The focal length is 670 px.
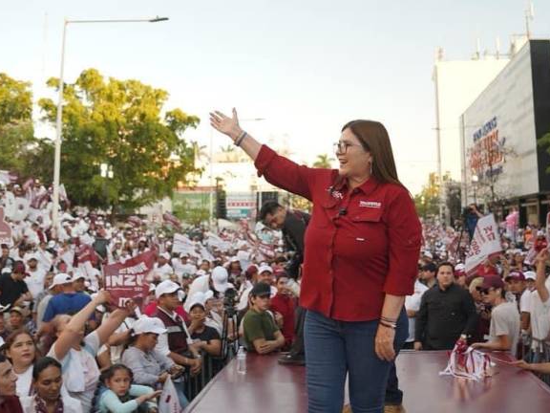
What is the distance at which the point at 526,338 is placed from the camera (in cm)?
807

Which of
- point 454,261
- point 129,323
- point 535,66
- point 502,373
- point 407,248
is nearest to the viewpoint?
point 407,248

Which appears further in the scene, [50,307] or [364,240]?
[50,307]

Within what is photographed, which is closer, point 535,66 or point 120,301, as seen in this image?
point 120,301

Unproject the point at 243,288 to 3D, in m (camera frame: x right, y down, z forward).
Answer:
(-0.58, 1.52, 12.53)

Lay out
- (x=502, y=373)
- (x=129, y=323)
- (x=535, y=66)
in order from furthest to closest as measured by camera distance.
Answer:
(x=535, y=66), (x=129, y=323), (x=502, y=373)

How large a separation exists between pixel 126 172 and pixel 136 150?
161 centimetres

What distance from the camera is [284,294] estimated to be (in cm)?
849

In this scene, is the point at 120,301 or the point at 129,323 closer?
the point at 120,301

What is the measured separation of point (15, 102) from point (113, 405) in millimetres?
37440

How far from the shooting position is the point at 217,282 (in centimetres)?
1116

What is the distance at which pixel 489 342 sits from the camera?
23.7ft

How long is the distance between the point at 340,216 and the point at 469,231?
11.3 metres

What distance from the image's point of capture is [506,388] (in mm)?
5355

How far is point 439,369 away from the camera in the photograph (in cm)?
608

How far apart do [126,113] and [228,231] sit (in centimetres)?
1045

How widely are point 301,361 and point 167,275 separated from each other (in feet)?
28.6

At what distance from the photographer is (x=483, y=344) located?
276 inches

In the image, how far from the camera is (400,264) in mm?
2845

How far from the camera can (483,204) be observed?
157 feet

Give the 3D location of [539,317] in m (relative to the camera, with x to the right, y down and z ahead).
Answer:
(2.96, 1.24, 7.48)

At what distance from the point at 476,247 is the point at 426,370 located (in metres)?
4.54

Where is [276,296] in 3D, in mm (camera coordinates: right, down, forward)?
(19, 1147, 8531)
